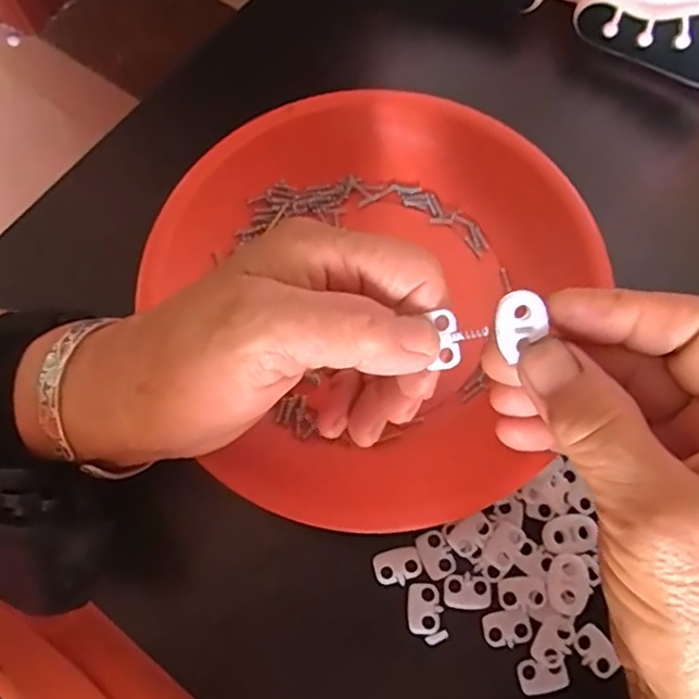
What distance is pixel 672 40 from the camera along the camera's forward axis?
309 millimetres

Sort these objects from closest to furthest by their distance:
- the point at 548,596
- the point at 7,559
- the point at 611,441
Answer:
the point at 611,441 → the point at 7,559 → the point at 548,596

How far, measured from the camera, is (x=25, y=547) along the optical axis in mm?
193

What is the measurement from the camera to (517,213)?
11.92 inches

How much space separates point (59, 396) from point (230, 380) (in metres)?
0.06

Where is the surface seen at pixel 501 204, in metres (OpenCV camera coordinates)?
(0.072, -0.069, 0.305)

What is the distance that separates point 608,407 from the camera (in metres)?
0.17

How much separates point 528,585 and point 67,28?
152.4cm

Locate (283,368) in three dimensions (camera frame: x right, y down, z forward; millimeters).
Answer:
(-18, 5, 179)

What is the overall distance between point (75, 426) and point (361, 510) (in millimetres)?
109

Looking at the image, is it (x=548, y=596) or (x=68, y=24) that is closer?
(x=548, y=596)

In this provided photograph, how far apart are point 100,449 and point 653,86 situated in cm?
33.1

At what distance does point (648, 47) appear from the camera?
316 mm

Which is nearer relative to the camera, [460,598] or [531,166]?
[460,598]

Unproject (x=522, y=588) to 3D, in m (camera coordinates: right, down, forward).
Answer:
(0.069, 0.095, 0.256)

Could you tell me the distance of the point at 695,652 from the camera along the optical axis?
0.511 feet

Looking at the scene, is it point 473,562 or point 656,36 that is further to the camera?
point 656,36

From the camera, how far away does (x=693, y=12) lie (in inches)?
11.73

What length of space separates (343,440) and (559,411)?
0.12 metres

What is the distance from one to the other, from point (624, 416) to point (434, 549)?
0.12m

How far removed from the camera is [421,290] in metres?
0.20

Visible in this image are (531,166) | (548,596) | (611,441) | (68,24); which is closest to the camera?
(611,441)

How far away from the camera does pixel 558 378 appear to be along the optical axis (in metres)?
0.18
